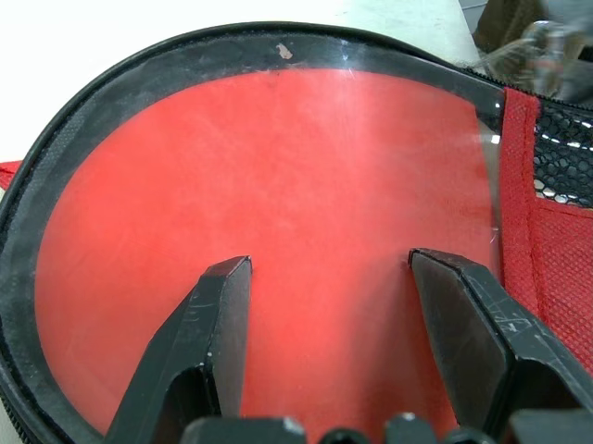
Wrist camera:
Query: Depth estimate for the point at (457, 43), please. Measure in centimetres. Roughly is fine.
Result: 17cm
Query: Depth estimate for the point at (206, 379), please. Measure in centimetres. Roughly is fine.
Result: 6cm
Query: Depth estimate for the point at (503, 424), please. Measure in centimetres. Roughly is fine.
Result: 6cm
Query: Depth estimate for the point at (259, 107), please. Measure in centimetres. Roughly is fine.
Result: 14cm
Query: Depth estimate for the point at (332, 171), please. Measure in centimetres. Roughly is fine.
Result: 13cm
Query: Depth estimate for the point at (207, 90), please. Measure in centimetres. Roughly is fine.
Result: 14cm
